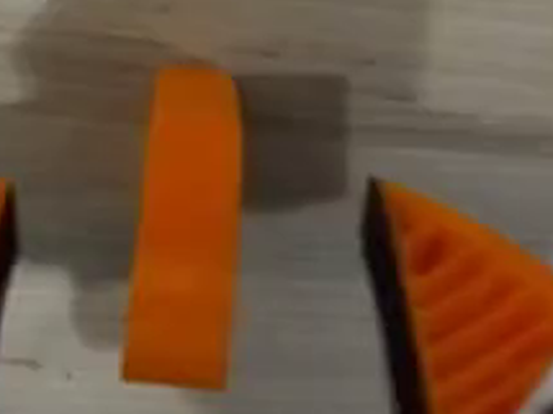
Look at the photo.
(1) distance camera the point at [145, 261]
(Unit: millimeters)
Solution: 173 millimeters, roughly.
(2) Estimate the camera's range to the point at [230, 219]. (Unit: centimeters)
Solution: The depth is 17.9 centimeters.
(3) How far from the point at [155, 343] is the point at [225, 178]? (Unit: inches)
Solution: Best guess: 1.4 inches.
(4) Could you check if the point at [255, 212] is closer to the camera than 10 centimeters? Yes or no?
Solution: no
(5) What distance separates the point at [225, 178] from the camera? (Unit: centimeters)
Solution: I'd estimate 18.5 centimeters.
